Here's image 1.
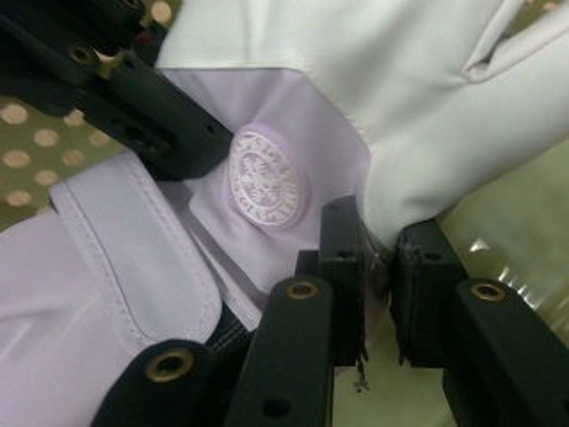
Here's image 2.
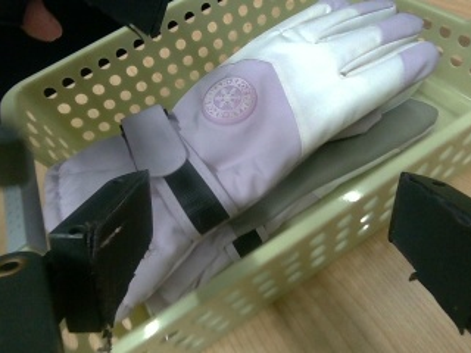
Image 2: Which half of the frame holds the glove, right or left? right
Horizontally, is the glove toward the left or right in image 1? right
